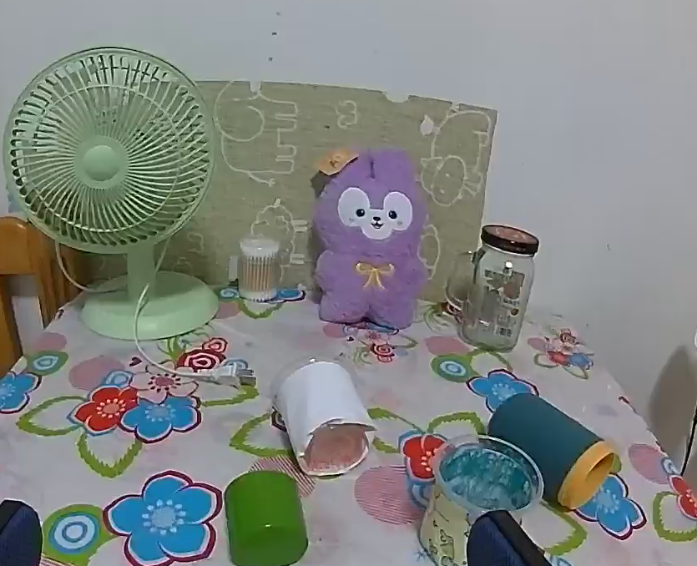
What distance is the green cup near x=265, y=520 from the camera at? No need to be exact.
around 0.28 meters
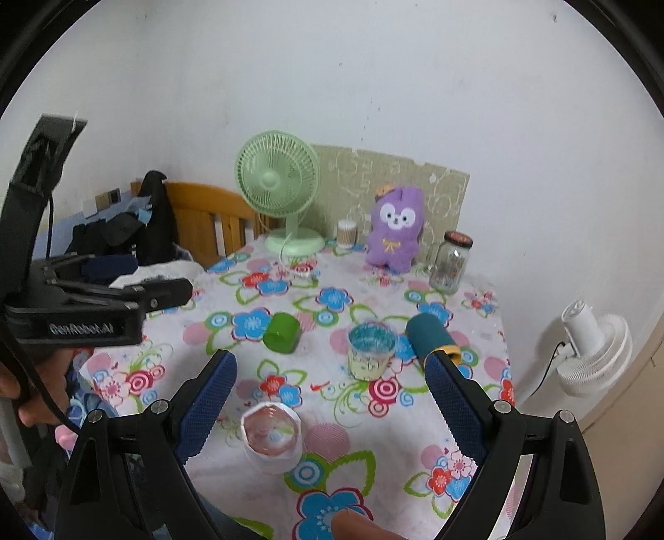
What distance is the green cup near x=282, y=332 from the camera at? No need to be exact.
around 0.38 meters
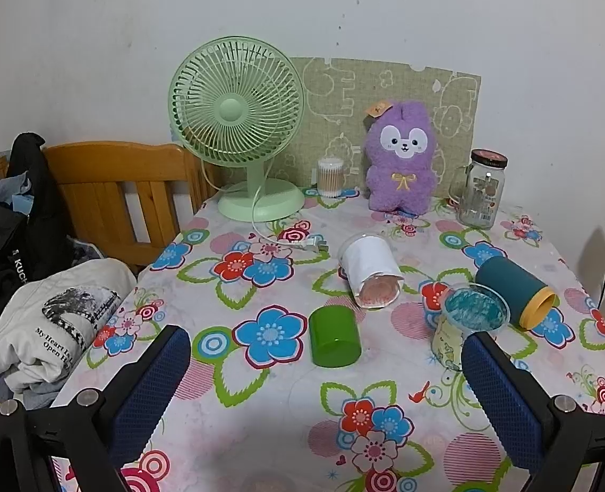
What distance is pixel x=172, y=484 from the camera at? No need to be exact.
around 0.21 meters
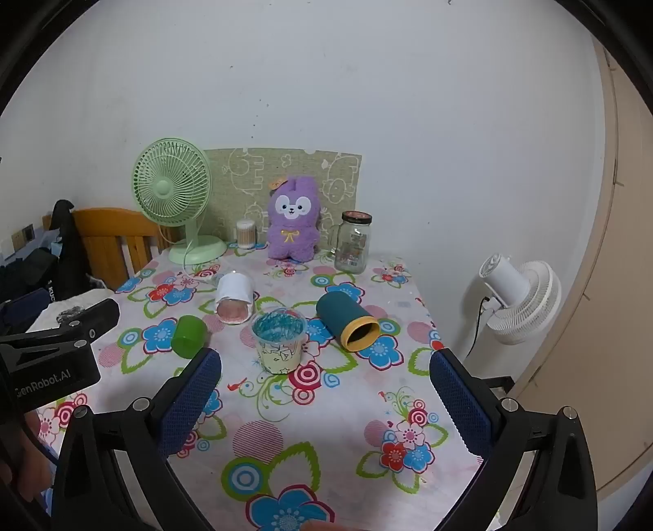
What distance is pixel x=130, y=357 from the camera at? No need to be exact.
around 0.30 meters
